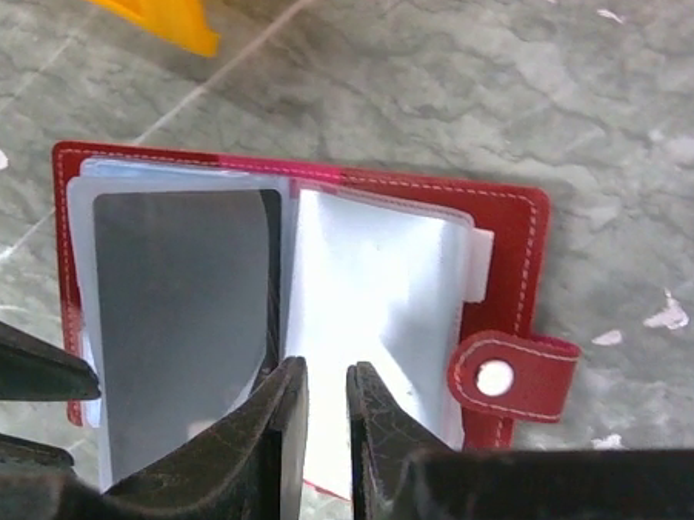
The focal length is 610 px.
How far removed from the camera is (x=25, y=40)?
0.210 metres

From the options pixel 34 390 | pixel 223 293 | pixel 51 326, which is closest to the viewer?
pixel 34 390

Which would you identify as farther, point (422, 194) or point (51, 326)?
point (51, 326)

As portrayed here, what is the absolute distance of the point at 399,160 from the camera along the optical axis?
17.7 cm

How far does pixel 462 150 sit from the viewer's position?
0.171m

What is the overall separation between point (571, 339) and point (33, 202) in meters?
0.190

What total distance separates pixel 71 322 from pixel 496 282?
5.82 inches

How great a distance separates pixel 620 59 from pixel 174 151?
0.433 feet

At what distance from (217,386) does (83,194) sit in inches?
3.12

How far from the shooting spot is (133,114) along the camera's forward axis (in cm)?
20.2

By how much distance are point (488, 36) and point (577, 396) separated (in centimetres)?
10.3

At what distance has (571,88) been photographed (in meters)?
0.160

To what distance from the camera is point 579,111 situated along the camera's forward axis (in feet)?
0.525

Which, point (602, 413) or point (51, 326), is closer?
point (602, 413)

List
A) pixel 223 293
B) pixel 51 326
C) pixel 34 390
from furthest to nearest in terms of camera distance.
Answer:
pixel 51 326
pixel 223 293
pixel 34 390

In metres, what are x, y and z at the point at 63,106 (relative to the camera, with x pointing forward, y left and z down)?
(0.210, 0.097, -0.052)

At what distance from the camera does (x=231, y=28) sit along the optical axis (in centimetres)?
18.6

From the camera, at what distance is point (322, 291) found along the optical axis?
180 mm

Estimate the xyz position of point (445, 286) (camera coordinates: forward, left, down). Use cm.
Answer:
(16.2, -2.6, 0.7)

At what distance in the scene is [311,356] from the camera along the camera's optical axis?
0.611 ft

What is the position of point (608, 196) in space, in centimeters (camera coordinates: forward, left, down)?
(16.1, -6.9, -1.7)

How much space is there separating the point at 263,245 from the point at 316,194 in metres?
0.022
